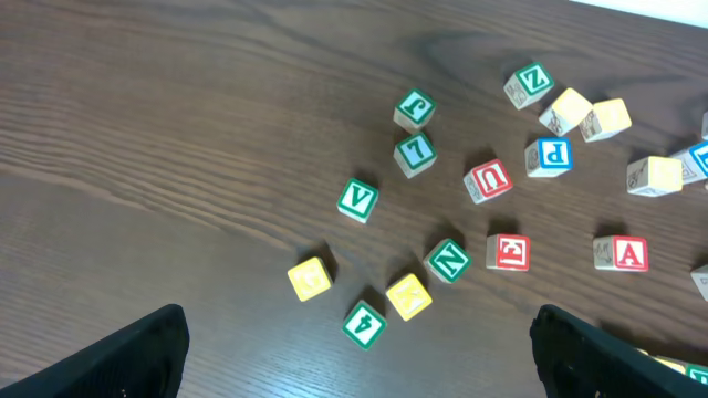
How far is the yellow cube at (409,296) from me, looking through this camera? About 316 mm
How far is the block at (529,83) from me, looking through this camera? About 354 mm
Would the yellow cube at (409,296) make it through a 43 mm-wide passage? Yes
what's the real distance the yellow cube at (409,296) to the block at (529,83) About 239 mm
